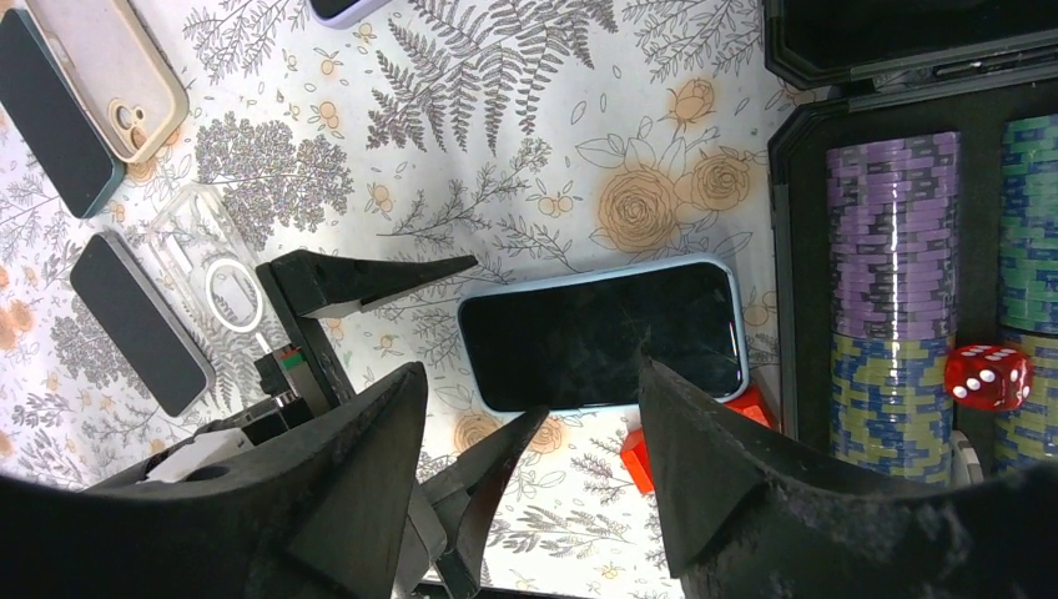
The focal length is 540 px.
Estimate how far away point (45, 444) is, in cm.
53.0
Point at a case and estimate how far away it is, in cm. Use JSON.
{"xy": [935, 65], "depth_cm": 17.2}
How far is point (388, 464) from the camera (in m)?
0.111
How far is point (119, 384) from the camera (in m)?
0.462
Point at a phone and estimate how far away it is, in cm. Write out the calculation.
Location: (557, 333)
Edges: (469, 360), (741, 323)
Apparent size = √((741 − 469)² + (360 − 323)²) = 275 px
Actual size ≈ 14.9 cm
Distance from the camera = focal length × actual size / apparent size = 540 × 14.9 / 275 = 29.3 cm
